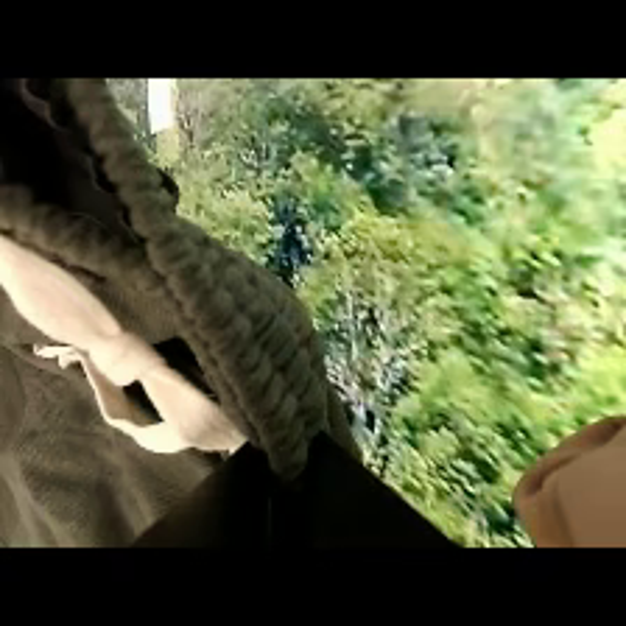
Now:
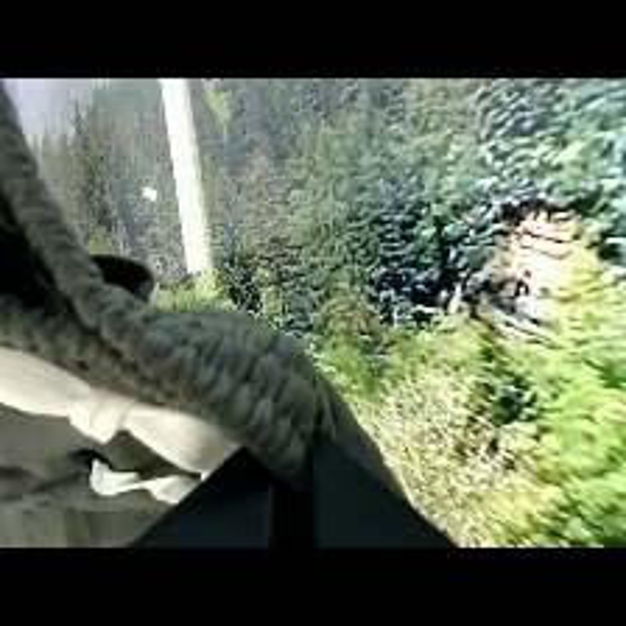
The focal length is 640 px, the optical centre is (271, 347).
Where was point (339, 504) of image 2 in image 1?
on the gripper
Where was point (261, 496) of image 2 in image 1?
on the gripper
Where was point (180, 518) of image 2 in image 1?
on the gripper
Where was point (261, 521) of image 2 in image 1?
on the gripper
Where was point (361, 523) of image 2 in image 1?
on the gripper
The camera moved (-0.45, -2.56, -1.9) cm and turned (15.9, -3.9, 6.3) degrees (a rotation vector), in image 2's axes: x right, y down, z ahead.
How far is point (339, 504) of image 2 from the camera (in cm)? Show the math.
In image 1: it moves with the camera, so can't triangulate
Depth by eye ≈ 11.7 cm
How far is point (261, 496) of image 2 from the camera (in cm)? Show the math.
In image 1: it moves with the camera, so can't triangulate
Depth by eye ≈ 12.2 cm
